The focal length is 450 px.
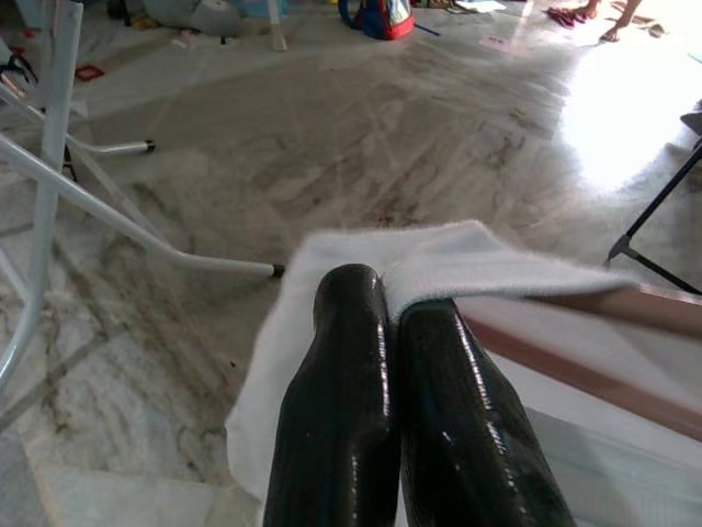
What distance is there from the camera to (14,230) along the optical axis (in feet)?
3.190

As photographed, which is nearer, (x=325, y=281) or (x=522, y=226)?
(x=325, y=281)

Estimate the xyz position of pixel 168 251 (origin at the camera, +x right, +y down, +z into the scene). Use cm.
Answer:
(-33.6, -2.1, 79.7)

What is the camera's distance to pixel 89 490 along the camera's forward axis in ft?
2.263

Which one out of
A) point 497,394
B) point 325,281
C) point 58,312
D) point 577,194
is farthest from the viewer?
point 577,194

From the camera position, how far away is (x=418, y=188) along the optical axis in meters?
1.249

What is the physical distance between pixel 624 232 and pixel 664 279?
7.34 inches

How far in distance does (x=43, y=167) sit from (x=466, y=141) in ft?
3.909

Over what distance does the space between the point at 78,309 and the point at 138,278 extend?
12.4cm

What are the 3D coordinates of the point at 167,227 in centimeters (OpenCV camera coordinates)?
(-43.7, -8.3, 103.1)

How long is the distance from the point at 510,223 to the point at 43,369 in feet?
3.639

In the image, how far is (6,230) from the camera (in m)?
0.970

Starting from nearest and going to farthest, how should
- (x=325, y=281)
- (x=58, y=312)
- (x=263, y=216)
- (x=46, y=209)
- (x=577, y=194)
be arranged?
(x=325, y=281) < (x=46, y=209) < (x=58, y=312) < (x=263, y=216) < (x=577, y=194)

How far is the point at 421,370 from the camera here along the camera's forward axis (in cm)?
6.3

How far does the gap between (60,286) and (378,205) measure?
745mm

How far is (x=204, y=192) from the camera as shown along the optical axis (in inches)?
44.20

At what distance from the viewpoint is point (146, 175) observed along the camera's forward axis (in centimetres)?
113.7

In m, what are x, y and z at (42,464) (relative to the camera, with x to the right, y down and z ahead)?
(-0.497, 0.319, 0.704)

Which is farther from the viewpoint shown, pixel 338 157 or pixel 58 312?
pixel 338 157

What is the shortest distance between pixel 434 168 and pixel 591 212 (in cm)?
47.6

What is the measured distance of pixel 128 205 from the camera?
2.840 ft

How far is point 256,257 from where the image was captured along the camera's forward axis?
3.302ft
